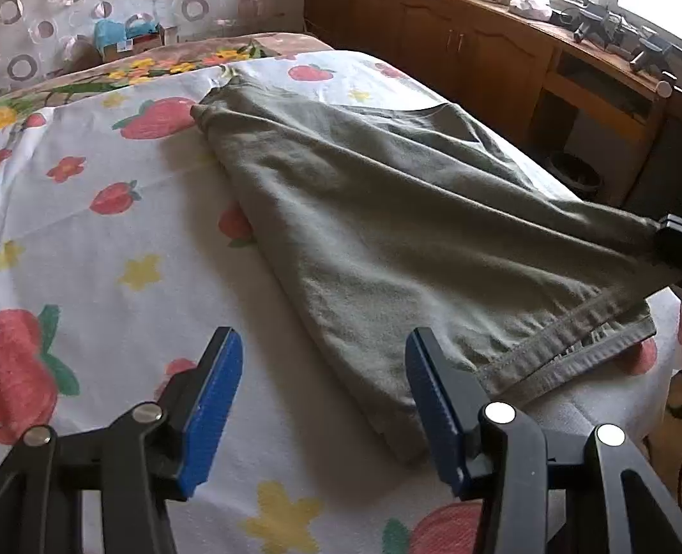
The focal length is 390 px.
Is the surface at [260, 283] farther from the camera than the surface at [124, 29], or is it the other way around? the surface at [124, 29]
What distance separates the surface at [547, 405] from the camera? 16.2 cm
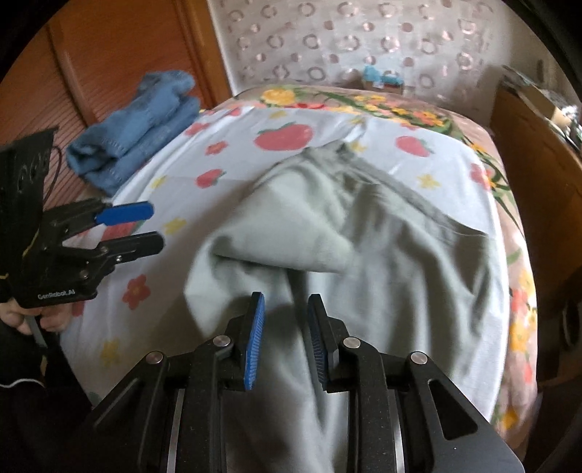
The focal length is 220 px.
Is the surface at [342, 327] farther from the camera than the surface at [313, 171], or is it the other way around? the surface at [313, 171]
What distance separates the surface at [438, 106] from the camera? 124.4 cm
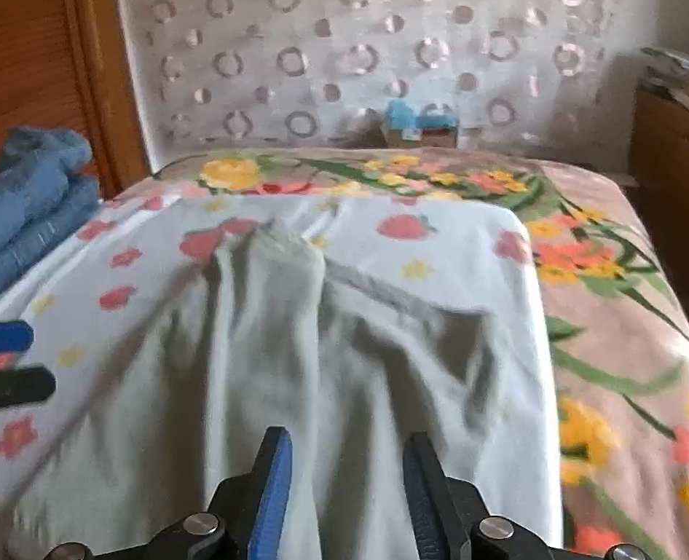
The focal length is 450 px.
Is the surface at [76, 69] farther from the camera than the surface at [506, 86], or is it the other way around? the surface at [506, 86]
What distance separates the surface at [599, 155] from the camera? 179.1 cm
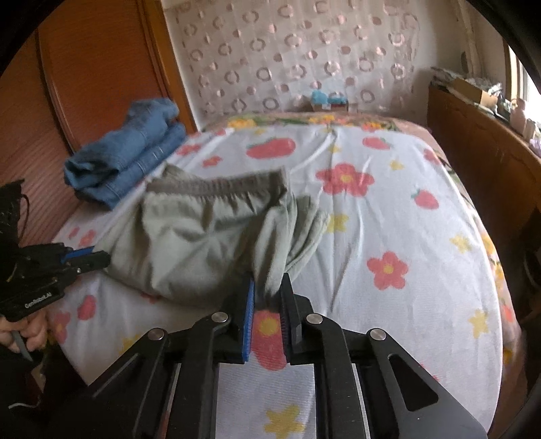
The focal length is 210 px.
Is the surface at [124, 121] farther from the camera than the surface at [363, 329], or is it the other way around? the surface at [124, 121]
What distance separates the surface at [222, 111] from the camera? 195.5 cm
